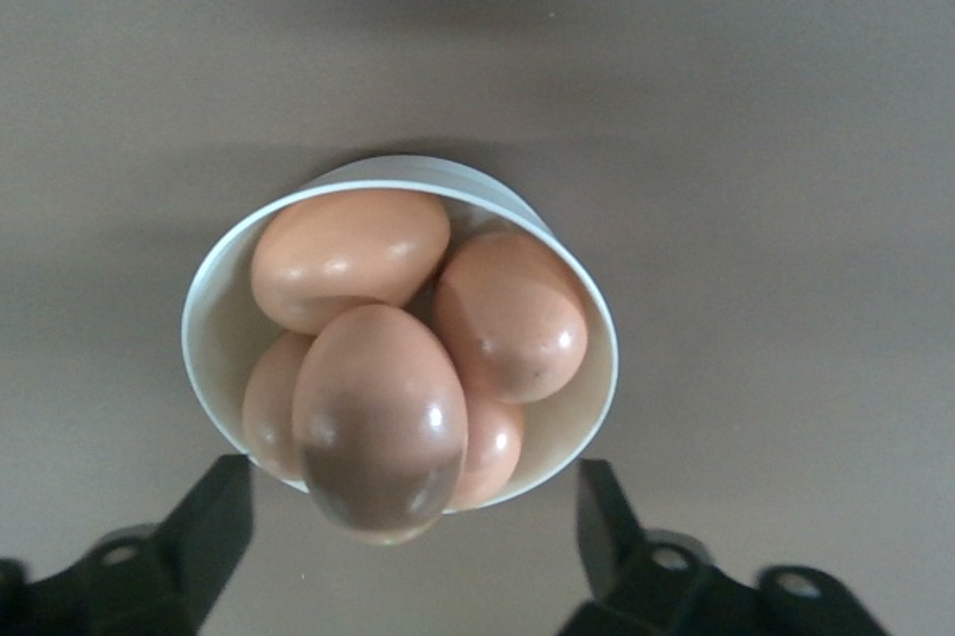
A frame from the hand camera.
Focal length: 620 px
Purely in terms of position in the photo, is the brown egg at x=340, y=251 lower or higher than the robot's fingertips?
higher

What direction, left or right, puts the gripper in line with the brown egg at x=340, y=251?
left

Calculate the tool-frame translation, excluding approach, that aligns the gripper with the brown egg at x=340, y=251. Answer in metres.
0.020 m to the left / 0.060 m up

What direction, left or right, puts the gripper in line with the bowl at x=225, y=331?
left

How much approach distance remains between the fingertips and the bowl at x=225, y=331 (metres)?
roughly 0.026 m

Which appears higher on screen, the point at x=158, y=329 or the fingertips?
the point at x=158, y=329

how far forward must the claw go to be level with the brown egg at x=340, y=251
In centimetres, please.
roughly 0.6 cm

